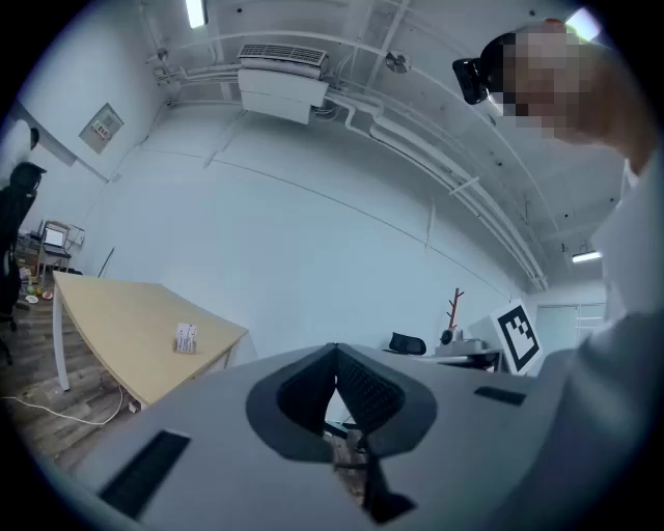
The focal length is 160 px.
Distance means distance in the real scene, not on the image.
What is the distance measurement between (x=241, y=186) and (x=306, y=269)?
40.78 inches

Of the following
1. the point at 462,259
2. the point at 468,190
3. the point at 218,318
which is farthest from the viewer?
the point at 462,259

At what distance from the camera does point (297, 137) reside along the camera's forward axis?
4.906 feet

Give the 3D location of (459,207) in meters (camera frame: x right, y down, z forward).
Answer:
(1.896, -0.863, 1.893)

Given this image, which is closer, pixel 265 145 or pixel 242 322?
pixel 242 322

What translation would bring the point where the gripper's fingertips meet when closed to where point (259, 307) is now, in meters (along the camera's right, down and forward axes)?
(-0.603, 0.293, 1.080)

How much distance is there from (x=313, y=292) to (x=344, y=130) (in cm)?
204.1

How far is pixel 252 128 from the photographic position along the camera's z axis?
1404 millimetres

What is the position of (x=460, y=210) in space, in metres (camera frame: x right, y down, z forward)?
(1.910, -0.831, 1.891)

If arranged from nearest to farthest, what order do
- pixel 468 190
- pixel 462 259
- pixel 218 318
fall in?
pixel 218 318 < pixel 468 190 < pixel 462 259

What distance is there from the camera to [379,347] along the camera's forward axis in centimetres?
134.0

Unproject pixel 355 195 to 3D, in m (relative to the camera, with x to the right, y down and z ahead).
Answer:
(0.233, -0.718, 1.515)

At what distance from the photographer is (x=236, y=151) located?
4.348 feet

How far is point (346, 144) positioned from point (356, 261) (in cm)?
144.0

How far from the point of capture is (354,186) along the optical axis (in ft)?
5.02

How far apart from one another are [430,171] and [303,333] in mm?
2042

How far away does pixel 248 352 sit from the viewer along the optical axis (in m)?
1.11

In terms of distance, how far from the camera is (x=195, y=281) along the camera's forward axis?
1097mm

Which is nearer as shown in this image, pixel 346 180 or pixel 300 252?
pixel 300 252

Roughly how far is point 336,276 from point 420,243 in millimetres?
1040

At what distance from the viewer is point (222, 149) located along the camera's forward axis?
129.5 centimetres

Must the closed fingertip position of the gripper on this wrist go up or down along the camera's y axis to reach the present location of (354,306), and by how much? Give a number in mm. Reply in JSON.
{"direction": "down", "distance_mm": 313}

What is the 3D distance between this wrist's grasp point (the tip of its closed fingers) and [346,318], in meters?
1.28

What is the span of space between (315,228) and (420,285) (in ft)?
4.02

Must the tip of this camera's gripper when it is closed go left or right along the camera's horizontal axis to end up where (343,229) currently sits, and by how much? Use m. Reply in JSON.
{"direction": "right", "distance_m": 0.097}

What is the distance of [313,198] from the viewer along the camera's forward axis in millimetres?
1417

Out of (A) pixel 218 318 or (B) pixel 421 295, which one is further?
(B) pixel 421 295
